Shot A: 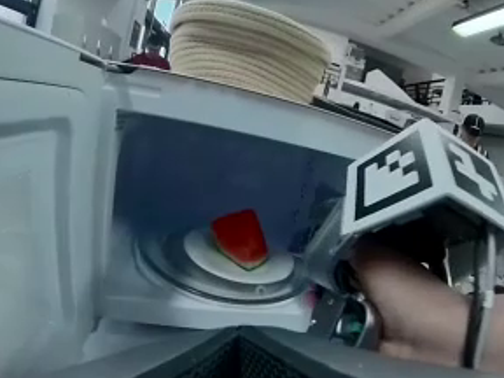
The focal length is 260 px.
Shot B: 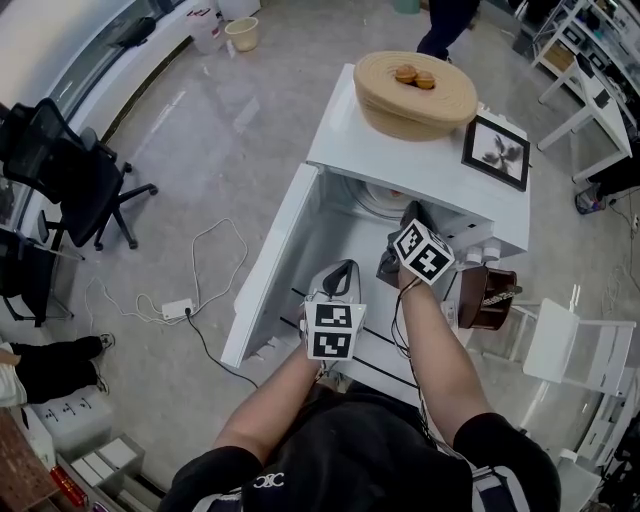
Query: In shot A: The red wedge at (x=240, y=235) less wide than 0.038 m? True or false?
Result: false
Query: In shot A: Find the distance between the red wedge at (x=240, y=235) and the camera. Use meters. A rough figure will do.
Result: 0.35 m
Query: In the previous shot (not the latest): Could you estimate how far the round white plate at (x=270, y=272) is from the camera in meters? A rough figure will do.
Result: 0.34 m
